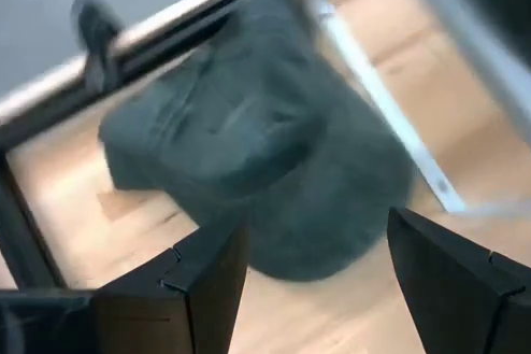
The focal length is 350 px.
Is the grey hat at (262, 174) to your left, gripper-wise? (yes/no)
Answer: Yes
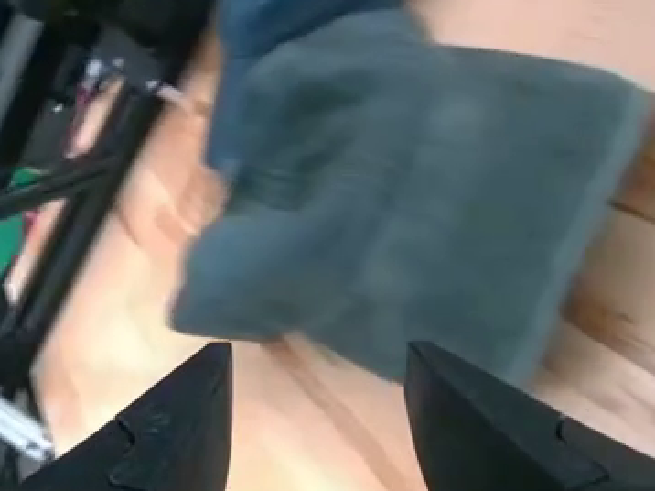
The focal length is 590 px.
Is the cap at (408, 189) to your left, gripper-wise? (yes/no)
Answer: No
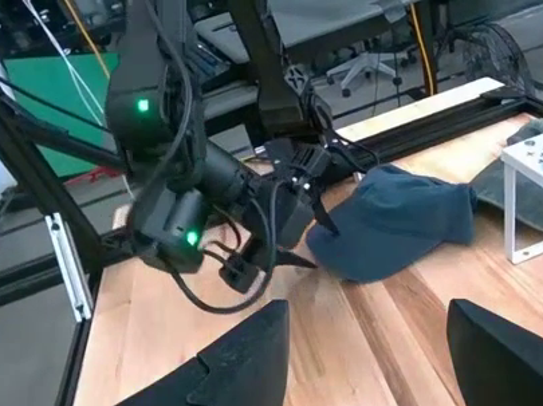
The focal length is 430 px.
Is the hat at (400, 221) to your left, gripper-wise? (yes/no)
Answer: No
